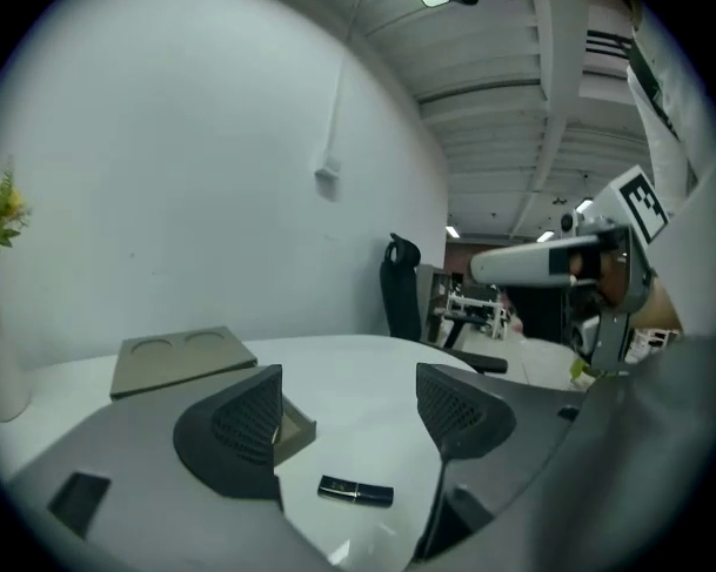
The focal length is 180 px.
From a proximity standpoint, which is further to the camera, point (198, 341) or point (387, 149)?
point (387, 149)

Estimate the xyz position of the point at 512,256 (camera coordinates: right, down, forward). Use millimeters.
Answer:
(114, -21, 107)

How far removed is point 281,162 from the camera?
44.7cm

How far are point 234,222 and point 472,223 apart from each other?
15.868ft

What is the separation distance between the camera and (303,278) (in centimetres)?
58.3

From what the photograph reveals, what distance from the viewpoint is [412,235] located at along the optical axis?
1.223 meters

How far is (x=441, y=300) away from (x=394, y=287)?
1.126 m

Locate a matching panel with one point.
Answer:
(176, 357)

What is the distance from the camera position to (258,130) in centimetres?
36.6

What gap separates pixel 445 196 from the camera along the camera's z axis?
6.231 ft

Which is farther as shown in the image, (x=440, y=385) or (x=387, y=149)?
(x=387, y=149)

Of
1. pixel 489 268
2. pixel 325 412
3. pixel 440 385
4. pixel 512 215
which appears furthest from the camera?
pixel 512 215

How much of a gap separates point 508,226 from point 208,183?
5245mm

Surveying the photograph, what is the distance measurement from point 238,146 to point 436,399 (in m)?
0.618

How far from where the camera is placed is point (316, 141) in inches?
20.59

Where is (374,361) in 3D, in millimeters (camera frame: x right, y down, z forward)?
(42, 188, 423)

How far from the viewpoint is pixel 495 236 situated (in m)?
3.923

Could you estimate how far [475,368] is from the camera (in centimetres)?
45.8
